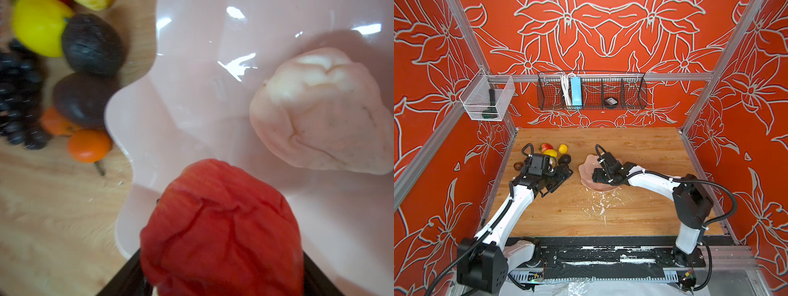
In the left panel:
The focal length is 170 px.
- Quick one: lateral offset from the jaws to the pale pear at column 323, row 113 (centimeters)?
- Right 5.4 cm
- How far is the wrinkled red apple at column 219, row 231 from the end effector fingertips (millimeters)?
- 39 mm
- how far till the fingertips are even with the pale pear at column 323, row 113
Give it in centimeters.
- 2.1 cm
